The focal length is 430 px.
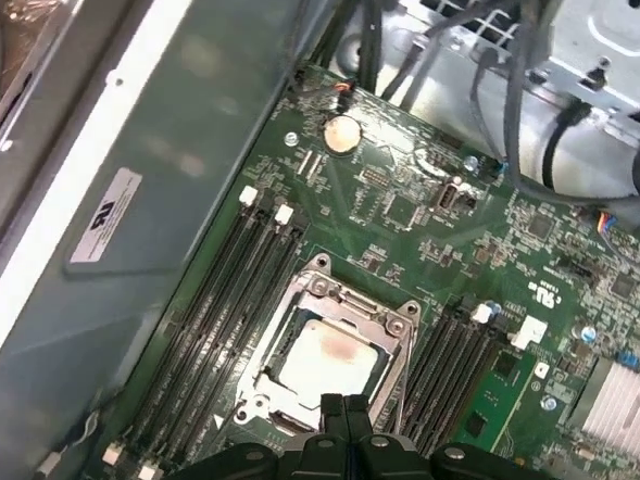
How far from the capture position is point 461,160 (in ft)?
0.795

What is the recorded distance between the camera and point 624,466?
0.238 meters

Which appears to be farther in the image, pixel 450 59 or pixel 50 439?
pixel 450 59

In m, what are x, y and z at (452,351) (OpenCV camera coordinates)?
(0.072, 0.061, 0.234)

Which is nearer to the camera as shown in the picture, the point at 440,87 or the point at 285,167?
the point at 285,167

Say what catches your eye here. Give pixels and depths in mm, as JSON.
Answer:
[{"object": "green motherboard", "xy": [408, 200], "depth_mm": 240}, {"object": "lowered cpu cover", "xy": [359, 298], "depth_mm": 231}]

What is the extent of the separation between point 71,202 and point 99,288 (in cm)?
6.8

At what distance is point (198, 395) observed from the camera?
0.755ft

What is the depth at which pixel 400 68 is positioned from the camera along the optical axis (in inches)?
10.19

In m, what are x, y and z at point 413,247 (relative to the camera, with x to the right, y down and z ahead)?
(0.052, 0.004, 0.239)

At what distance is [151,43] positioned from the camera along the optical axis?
3.49 inches

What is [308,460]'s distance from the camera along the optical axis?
10.0cm

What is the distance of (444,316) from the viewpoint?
0.233 meters

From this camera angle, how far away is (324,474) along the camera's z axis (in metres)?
0.093

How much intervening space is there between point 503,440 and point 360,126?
0.190m

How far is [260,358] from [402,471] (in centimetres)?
14.5

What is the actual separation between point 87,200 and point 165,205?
3.03 inches

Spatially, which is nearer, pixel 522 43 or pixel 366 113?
pixel 522 43
